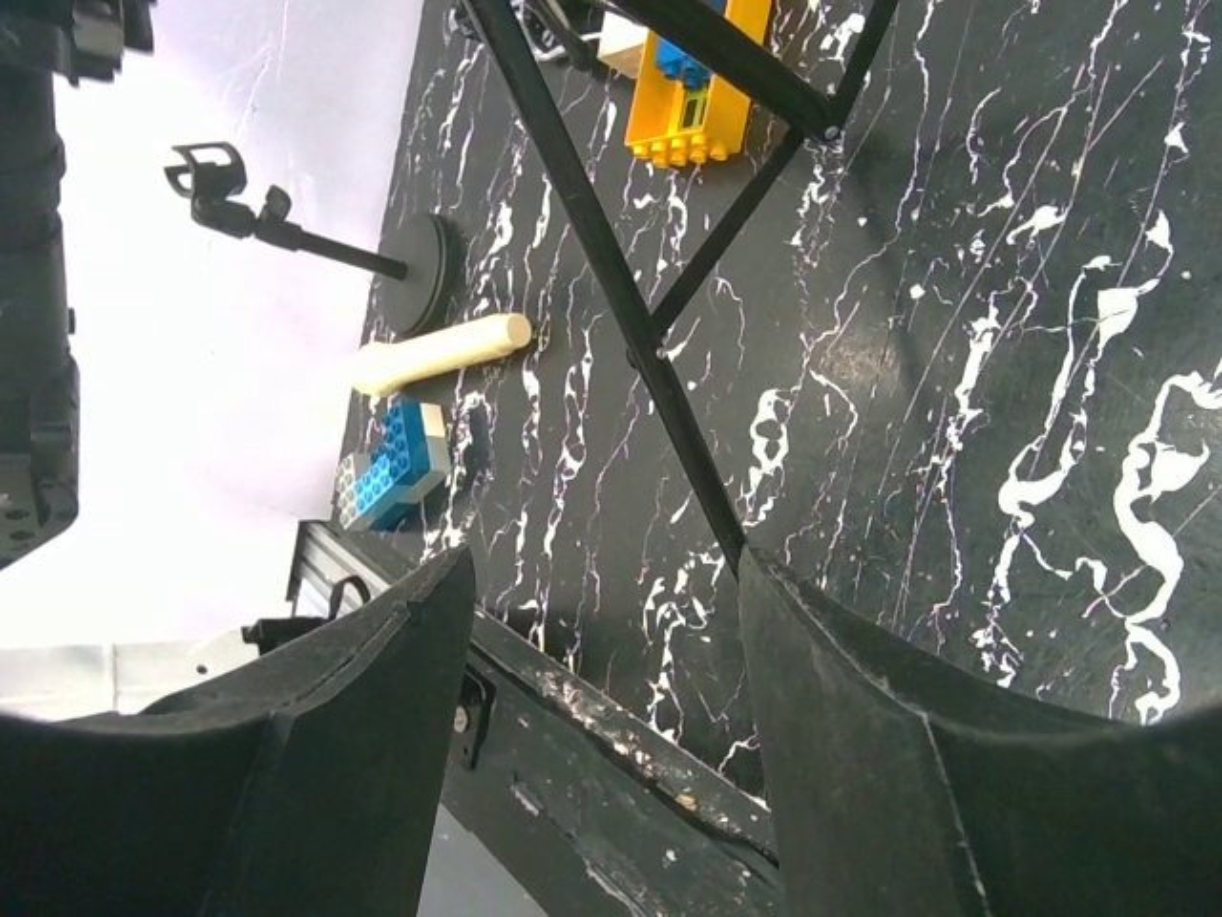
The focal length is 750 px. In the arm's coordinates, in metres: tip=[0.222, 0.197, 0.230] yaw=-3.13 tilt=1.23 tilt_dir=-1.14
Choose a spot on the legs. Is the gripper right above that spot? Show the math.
Legs: at (631, 306)
Spot straight below the gripper: (1022, 584)
Error right in the image ~ -0.081 m
Error up in the image ~ 0.101 m
Image right, in the arm's axes = (cos(yaw), sin(yaw)) = (cos(-3.13), sin(-3.13)) = (-1.000, -0.012)
Image up, in the arm's axes = (-sin(yaw), cos(yaw)) = (0.012, -1.000)
Move = error right * image right + error up * image up = -0.081 * (-1.000, -0.012) + 0.101 * (0.012, -1.000) = (0.082, -0.100) m
New position = tip + move = (0.222, 0.197) + (0.082, -0.100) = (0.304, 0.097) m
Distance to move = sqrt(0.082**2 + (-0.100)**2) = 0.129 m
Lined up (within 0.02 m)? 0.129 >= 0.02, so no
